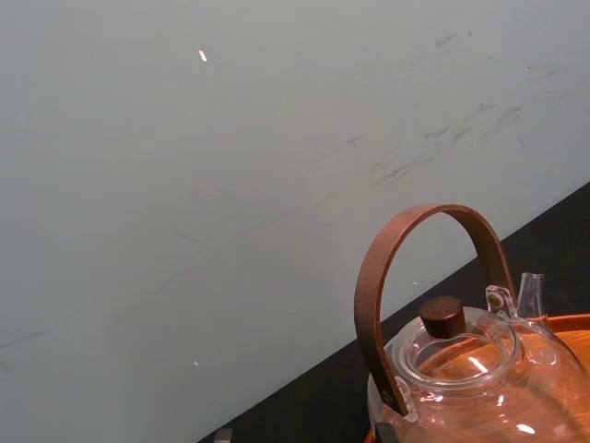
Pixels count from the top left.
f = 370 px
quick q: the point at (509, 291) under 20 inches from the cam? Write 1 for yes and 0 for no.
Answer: 1
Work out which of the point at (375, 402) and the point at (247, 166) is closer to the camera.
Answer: The point at (375, 402)
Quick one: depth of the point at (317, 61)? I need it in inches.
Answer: 15.1 inches
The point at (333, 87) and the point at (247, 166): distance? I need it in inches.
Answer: 5.0 inches
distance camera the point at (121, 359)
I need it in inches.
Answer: 14.9 inches
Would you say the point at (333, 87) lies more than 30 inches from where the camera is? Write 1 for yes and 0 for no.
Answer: 0
